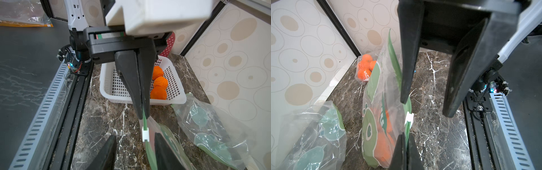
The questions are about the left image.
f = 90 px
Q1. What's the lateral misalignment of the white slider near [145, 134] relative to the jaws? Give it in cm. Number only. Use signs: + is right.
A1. 1

